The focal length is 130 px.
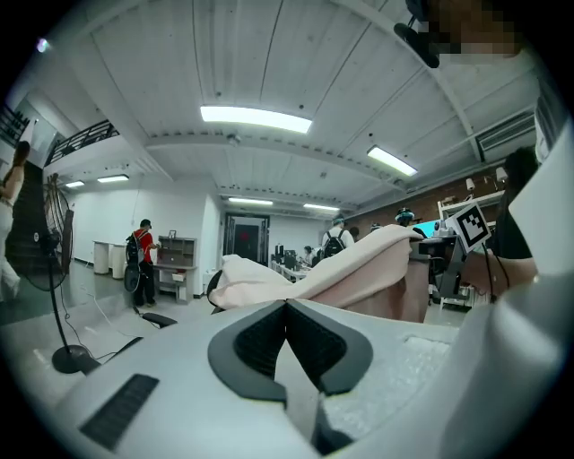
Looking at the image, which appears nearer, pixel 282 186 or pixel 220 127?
pixel 220 127

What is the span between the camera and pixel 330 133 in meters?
1.788

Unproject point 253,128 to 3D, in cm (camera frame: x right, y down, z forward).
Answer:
(-49.2, -154.3, 174.1)

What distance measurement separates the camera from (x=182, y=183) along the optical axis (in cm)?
268.6

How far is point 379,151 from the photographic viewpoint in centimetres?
160.1

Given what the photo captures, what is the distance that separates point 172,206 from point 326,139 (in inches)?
136.12

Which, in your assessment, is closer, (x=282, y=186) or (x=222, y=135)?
(x=222, y=135)

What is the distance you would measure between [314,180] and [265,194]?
153.9 centimetres

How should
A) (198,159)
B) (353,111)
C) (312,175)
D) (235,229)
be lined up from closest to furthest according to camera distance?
(353,111)
(198,159)
(312,175)
(235,229)

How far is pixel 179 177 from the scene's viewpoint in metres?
2.678

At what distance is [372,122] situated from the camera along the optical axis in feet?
4.718

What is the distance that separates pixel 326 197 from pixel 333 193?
1.307 ft

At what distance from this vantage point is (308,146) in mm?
2133

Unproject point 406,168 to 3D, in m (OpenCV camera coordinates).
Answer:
(2.186, -1.108, 1.837)

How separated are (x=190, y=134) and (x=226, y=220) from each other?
3362 millimetres

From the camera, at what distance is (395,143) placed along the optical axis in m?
1.726

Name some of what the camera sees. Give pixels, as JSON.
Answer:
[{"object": "garment", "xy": [341, 269]}]

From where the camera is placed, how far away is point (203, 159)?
2358 mm
